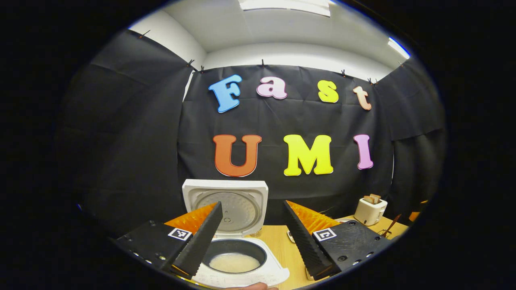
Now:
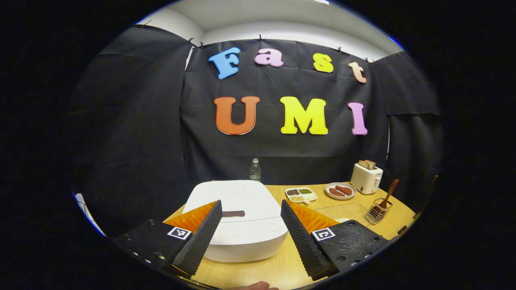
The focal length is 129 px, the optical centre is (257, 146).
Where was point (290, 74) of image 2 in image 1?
[294, 107]
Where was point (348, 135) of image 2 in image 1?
[353, 171]
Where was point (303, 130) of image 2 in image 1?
[307, 171]
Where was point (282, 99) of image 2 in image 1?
[285, 138]
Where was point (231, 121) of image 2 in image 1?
[231, 162]
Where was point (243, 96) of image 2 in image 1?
[244, 134]
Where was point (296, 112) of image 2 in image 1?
[301, 152]
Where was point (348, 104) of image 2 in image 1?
[354, 137]
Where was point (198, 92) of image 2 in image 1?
[197, 127]
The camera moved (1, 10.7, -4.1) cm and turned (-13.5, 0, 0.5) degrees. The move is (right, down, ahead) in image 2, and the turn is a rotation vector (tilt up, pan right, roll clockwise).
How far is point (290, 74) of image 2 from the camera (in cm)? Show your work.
In image 1: (294, 107)
Lens distortion: too large to triangulate
Depth: about 72.7 cm
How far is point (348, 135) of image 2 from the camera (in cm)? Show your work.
In image 1: (353, 171)
Lens distortion: too large to triangulate
Depth: about 73.8 cm
